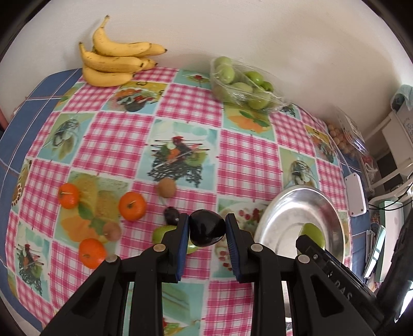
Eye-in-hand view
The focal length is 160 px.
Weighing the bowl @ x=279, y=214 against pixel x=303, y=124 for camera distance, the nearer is the bowl @ x=279, y=214.
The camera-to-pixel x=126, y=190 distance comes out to 20.7 centimeters.
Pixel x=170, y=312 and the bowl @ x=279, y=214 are 22.4 centimeters apart.
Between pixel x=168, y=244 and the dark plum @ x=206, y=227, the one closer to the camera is pixel x=168, y=244.
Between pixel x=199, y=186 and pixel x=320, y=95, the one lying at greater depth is pixel x=320, y=95.
